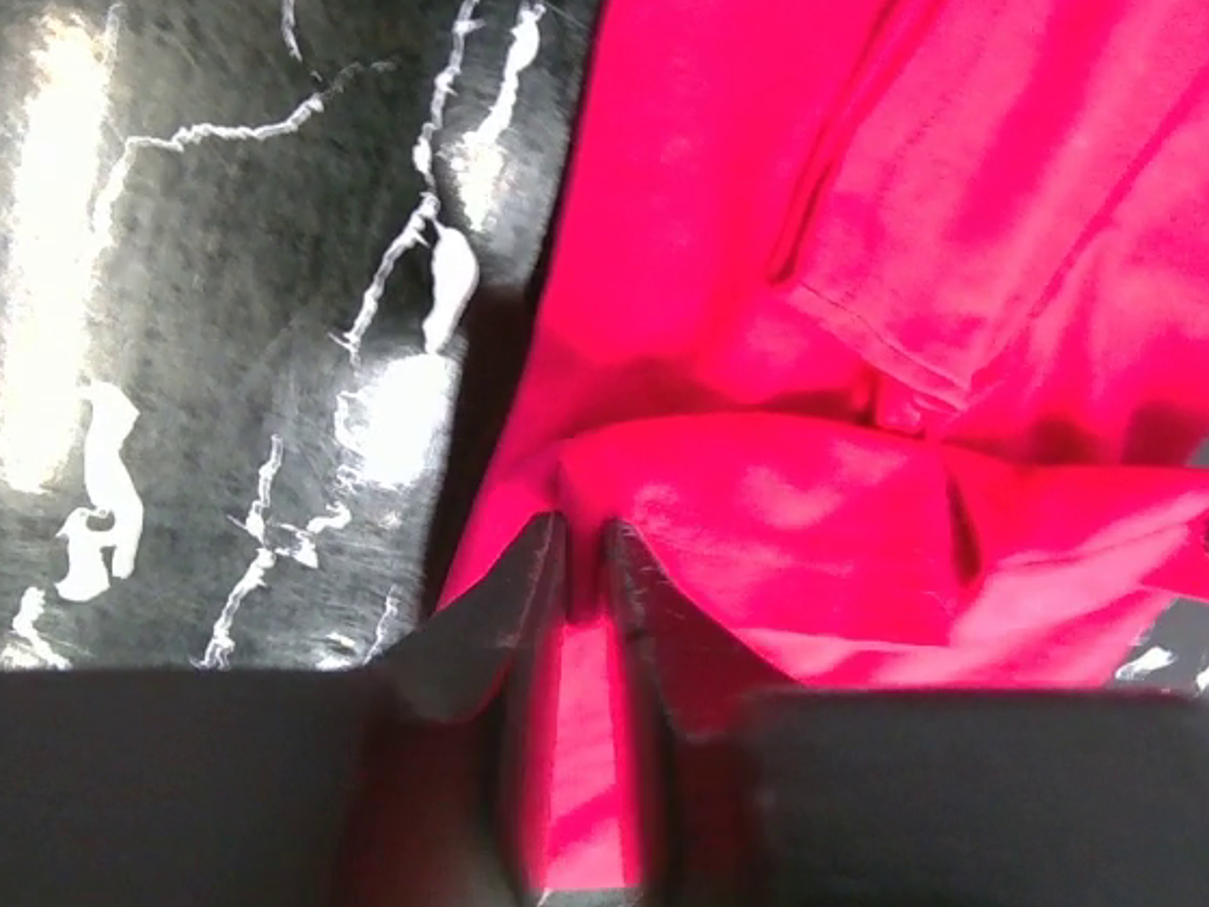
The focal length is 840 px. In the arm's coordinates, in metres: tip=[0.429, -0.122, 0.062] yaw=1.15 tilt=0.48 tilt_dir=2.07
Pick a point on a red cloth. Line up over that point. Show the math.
Red cloth: pixel (916, 281)
Going straight down, the gripper lands at: (548, 470)
Offset right in the image ≈ 0.083 m
Offset up in the image ≈ 0.032 m
Image right, in the arm's axes = (cos(yaw), sin(yaw)) = (cos(1.15), sin(1.15)) = (0.408, 0.913)
Image up, in the arm's axes = (-sin(yaw), cos(yaw)) = (-0.913, 0.408)
Move = offset right × image right + offset up × image up = 0.083 × (0.408, 0.913) + 0.032 × (-0.913, 0.408) = (0.005, 0.089) m
Goal = tip + move = (0.429, -0.122) + (0.005, 0.089) = (0.434, -0.033) m
Distance to move = √(0.005² + 0.089²) = 0.089 m
Lined up before the move (within 0.02 m)? 0.089 ≥ 0.02, so no
